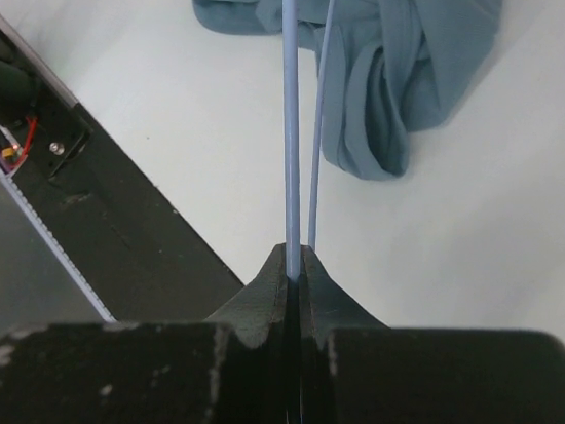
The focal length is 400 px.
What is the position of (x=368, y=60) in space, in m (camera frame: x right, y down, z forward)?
(0.063, -0.111, 0.289)

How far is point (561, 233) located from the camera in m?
0.286

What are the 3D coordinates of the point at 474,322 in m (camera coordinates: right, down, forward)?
(0.146, 0.085, 0.300)

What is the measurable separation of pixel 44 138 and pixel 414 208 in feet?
1.283

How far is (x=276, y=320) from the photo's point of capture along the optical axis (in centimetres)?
8.1

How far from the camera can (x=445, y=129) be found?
0.319 m

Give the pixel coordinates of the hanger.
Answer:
(290,112)

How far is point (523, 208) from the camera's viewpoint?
0.970ft

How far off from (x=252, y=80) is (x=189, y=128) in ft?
0.253

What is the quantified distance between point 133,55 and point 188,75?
74mm

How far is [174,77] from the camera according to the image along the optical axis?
0.406 metres

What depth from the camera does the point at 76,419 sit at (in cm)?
3.1

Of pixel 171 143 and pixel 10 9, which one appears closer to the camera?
pixel 171 143

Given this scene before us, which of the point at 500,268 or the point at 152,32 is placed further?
the point at 152,32

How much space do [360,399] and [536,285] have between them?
0.318 metres

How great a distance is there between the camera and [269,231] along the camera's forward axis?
35.9 centimetres

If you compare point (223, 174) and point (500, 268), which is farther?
point (223, 174)

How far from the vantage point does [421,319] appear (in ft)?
1.025
